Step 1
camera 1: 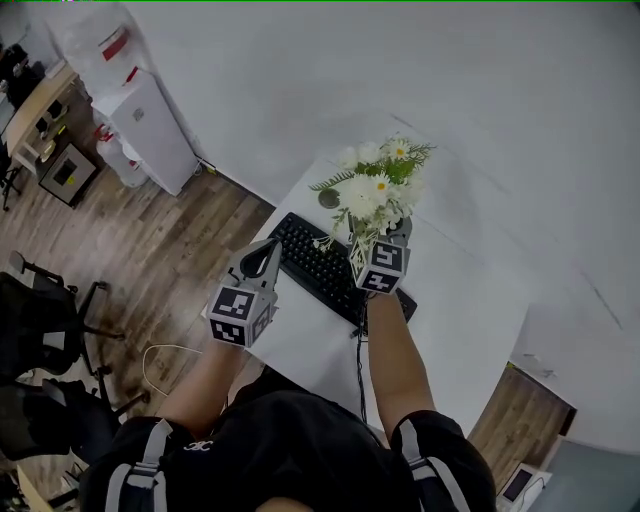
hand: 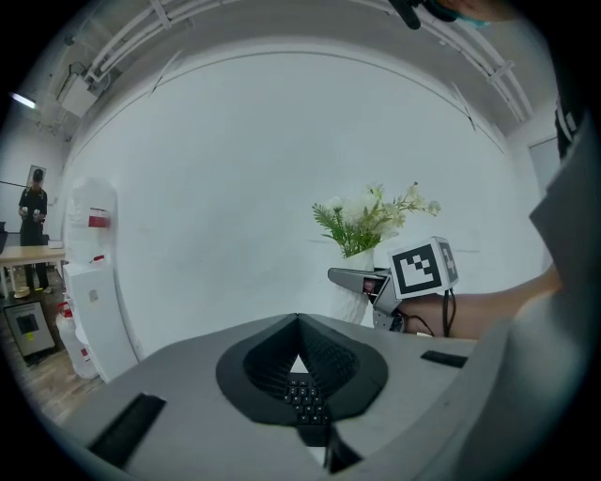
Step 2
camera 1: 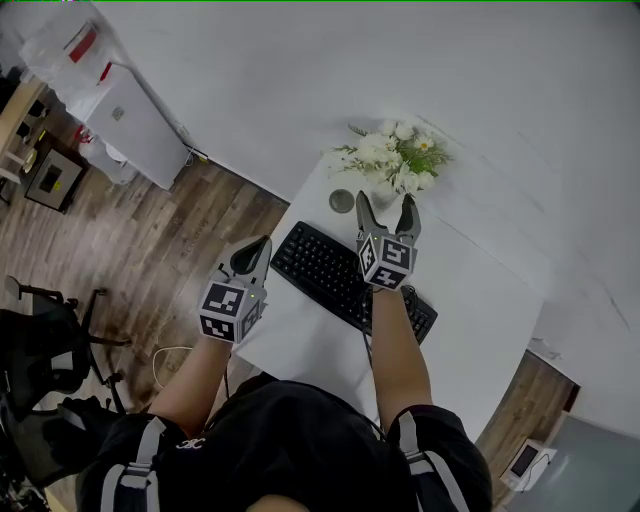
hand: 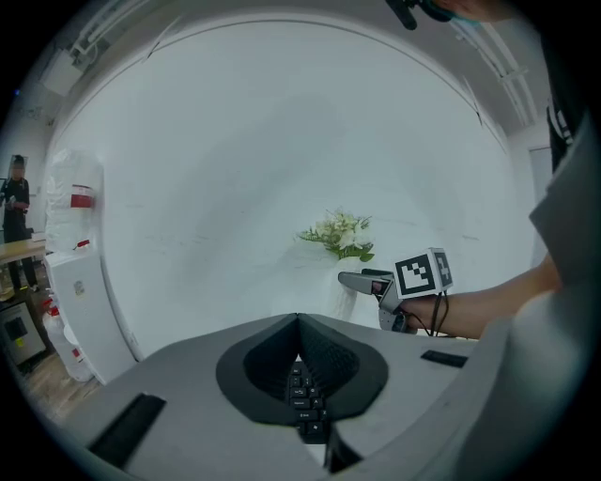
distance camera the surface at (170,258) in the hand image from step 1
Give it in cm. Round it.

49

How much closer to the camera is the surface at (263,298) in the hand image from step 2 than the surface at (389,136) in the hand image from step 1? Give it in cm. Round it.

7

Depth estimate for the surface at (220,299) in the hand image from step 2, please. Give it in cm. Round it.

42

